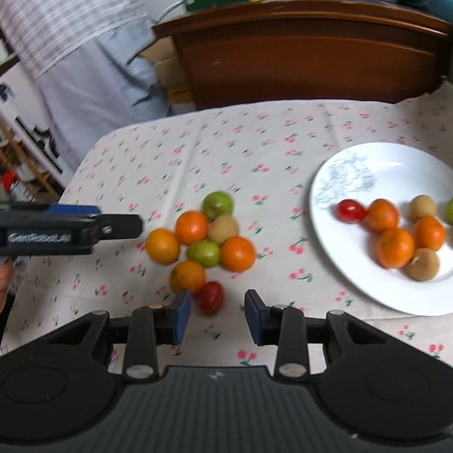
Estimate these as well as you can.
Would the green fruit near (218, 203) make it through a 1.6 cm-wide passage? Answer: Nope
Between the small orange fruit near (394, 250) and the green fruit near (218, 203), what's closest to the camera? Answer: The small orange fruit
